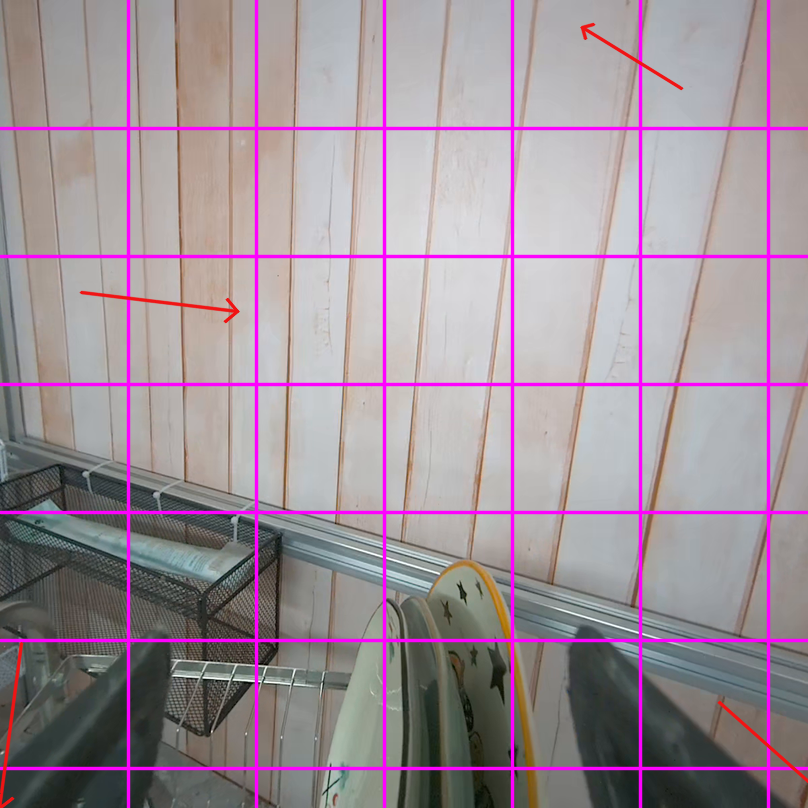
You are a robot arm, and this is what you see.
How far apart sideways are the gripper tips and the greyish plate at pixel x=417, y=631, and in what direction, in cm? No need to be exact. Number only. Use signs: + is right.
2
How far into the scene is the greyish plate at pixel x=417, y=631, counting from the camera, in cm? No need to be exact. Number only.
23
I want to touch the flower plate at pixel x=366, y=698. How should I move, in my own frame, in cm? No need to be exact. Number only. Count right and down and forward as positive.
-1, 21, 12
